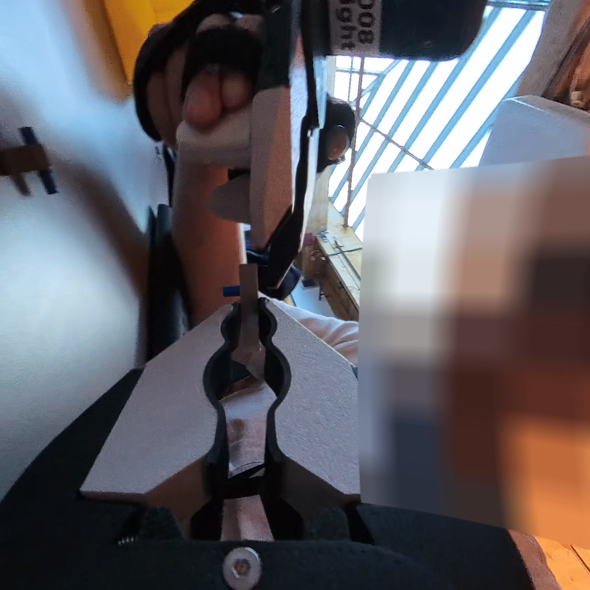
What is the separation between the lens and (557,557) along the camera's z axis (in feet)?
9.071

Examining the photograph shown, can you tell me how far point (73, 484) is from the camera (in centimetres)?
5.7

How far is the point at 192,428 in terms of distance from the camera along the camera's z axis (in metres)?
0.072

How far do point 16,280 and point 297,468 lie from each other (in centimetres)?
10.9

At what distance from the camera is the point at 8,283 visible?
9.8 cm

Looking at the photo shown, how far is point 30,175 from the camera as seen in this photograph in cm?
13.1

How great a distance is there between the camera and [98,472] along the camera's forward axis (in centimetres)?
5.9

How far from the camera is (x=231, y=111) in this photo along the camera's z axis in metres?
0.169

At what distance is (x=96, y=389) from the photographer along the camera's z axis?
0.140 meters

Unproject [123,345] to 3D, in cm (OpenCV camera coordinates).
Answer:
(-10.5, 3.2, 18.9)

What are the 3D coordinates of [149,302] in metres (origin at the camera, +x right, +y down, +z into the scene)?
(-0.128, 0.009, 0.278)

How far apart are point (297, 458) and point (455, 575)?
31 mm

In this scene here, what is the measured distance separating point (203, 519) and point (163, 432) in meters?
0.167

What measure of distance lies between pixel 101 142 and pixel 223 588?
0.293m

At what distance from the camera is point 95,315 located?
0.526ft

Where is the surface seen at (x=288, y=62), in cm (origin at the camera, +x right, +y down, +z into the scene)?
(-0.5, -9.1, 14.9)
